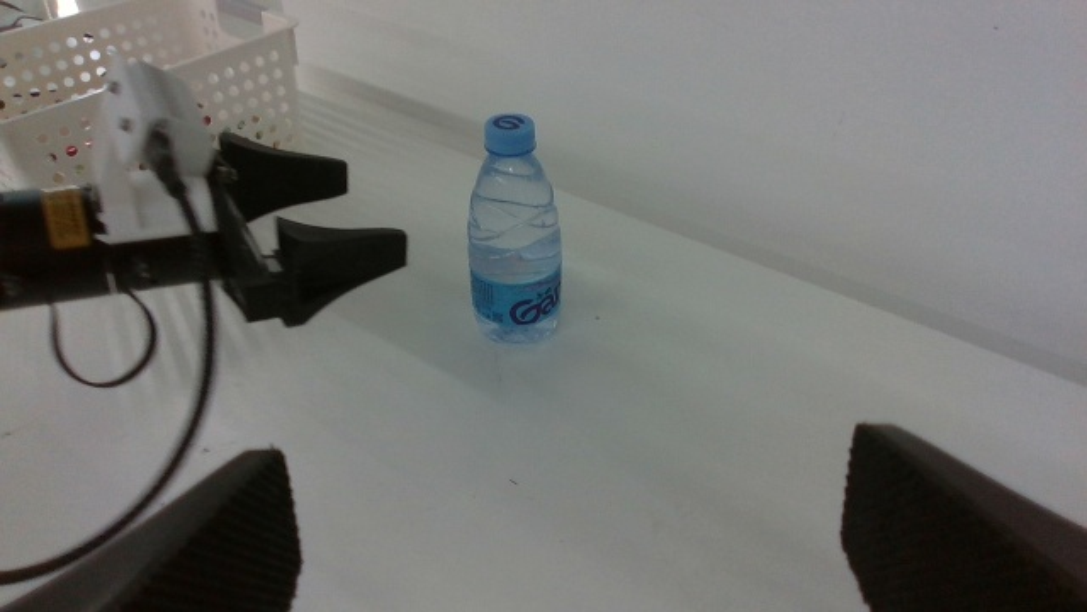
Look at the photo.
[request] Suppose two grippers wait at opposite side edges of the image. Which one, right or left, has the shorter reach to the white perforated basket located at (61, 50)?
a) right
b) left
[reply] b)
[request] If the camera rolled a half turn around its lens axis, which side of the image would the white perforated basket located at (61, 50) be on, right or left?
a) left
b) right
[reply] b)
